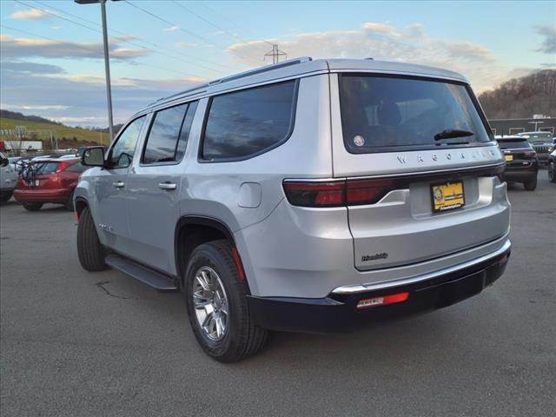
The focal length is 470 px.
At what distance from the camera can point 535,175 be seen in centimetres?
1341

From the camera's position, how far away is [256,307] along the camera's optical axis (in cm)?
289

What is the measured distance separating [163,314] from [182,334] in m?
0.54

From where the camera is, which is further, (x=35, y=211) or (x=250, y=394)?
(x=35, y=211)

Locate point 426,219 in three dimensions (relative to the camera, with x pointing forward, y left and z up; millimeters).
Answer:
(2803, -889, -65)

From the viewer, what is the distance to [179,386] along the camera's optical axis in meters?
3.12

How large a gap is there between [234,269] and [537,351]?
2267 mm

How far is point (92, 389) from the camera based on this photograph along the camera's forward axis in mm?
3107

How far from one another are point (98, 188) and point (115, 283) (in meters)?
1.15

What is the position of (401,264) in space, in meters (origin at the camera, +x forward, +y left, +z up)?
(2.69, -0.71, -0.32)

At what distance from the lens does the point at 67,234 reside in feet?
29.7

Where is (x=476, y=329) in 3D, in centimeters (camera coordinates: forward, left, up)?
(379, -161, -98)

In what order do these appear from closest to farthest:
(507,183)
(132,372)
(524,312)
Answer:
1. (132,372)
2. (524,312)
3. (507,183)

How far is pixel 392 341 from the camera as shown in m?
3.63

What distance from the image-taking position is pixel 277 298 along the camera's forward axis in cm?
277

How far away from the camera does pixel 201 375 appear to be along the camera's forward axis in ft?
10.6

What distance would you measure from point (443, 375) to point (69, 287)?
13.9 ft

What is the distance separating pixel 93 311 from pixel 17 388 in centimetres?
145

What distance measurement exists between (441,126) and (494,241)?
0.92 metres

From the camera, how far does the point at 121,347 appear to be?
3.73m

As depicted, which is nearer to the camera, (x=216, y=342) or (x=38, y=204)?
(x=216, y=342)

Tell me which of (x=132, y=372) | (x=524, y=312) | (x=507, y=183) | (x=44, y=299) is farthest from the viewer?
(x=507, y=183)

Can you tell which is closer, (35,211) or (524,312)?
(524,312)
